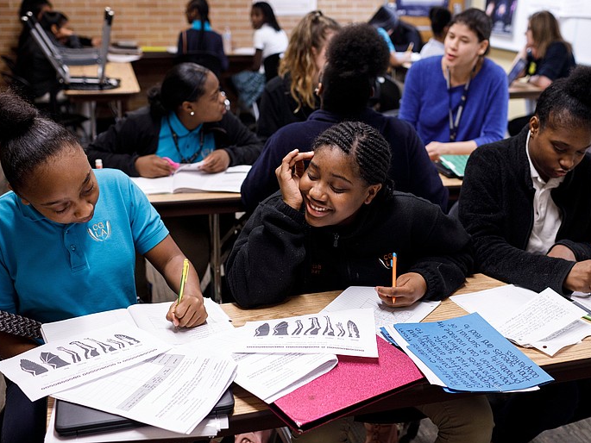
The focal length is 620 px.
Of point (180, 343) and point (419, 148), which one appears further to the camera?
point (419, 148)

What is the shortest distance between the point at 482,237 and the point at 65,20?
17.4 feet

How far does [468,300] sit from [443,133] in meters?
1.67

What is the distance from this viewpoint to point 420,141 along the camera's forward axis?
216cm

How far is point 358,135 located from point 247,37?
601 centimetres

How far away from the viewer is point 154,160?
2.46 m

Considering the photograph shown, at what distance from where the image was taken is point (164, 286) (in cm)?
321

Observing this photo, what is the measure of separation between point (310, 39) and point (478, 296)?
5.58 feet

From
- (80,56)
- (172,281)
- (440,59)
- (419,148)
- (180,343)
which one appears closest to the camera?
(180,343)

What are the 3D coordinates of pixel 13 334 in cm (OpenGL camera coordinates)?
(-62, -25, -136)

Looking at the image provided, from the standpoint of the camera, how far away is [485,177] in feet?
6.20

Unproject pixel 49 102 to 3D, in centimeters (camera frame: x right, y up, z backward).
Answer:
(-201, 98, -504)

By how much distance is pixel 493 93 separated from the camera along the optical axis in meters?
3.00

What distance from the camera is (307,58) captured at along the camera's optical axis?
2.88 meters

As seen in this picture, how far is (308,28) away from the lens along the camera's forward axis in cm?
288

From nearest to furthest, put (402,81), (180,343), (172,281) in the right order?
(180,343)
(172,281)
(402,81)

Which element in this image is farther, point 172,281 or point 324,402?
point 172,281

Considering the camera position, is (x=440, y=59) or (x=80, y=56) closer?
(x=440, y=59)

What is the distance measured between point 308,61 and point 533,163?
133 centimetres

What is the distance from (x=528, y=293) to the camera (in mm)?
1581

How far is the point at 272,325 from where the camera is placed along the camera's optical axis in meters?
1.38

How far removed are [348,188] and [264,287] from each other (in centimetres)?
32

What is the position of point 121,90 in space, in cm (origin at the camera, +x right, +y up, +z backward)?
(-123, 93, -437)
